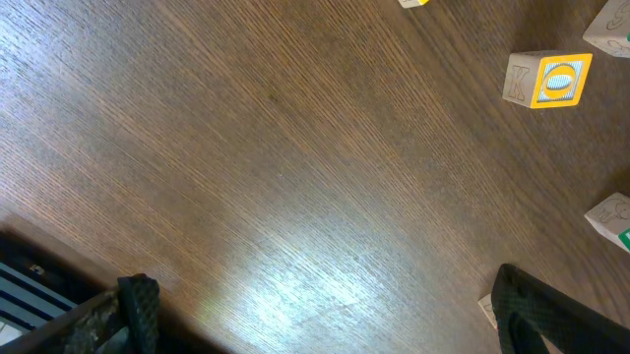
1. How far away from the viewer does the spot at pixel (478, 183) sit?
0.251 metres
2. How far back from the lens is the spot at pixel (19, 322)?
0.259 metres
3. Less than 0.1 metres between the lens and the spot at pixel (551, 39)?
Nope
4. The spot at pixel (363, 109) is how far from the camera?
0.222 metres
5. distance from camera to the spot at pixel (62, 210)?
0.246 metres
6. How do the spot at pixel (525, 158) and the spot at pixel (81, 329) compare, which is closer to the camera?
The spot at pixel (81, 329)
7. How far do you reckon the spot at pixel (62, 210) is from the spot at pixel (363, 109)?
0.242 metres
8. Give me the direct distance from the spot at pixel (81, 329) to the spot at pixel (525, 158).
0.279 metres
